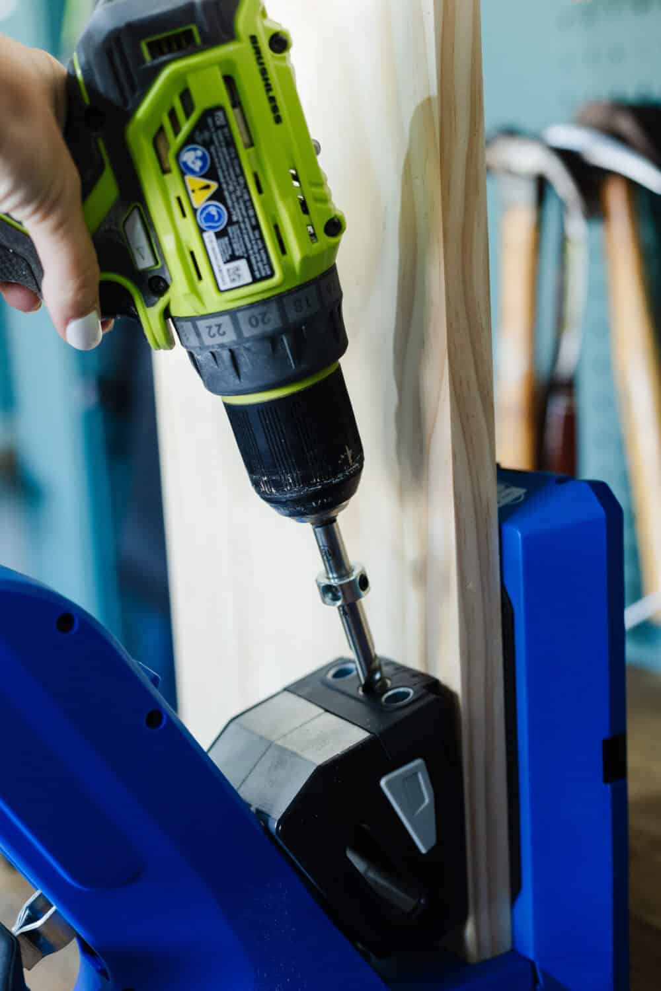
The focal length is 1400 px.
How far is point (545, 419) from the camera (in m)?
0.892
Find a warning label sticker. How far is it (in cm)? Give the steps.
Pixel: (224, 204)
Edges: (202, 115), (244, 283)
Span in the image = √((244 − 202)² + (283 − 115)²) = 173 px
Real span ≈ 4.9 cm
Distance from the camera = focal length × real span ÷ span in the image = 1400 × 4.9 ÷ 173 = 39.7 cm
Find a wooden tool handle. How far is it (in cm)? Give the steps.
Pixel: (517, 340)
Edges: (515, 467), (519, 205)
Span in the image = √((519 − 515)² + (467 − 205)²) = 262 px
Real span ≈ 16.6 cm
Distance from the camera = focal length × real span ÷ span in the image = 1400 × 16.6 ÷ 262 = 88.7 cm
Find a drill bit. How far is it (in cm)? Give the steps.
Pixel: (349, 602)
Edges: (323, 523), (377, 692)
Span in the image = √((377 − 323)² + (692 − 523)²) = 177 px
Real span ≈ 5.7 cm
Distance from the camera = focal length × real span ÷ span in the image = 1400 × 5.7 ÷ 177 = 45.1 cm
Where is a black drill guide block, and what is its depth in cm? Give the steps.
Pixel: (351, 803)
Edges: (295, 682), (436, 941)
Span in the image = √((436 − 295)² + (941 − 682)²) = 295 px
Real span ≈ 9.6 cm
Distance from the camera = focal length × real span ÷ span in the image = 1400 × 9.6 ÷ 295 = 45.6 cm
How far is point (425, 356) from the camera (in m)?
0.439
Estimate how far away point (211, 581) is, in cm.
57.4
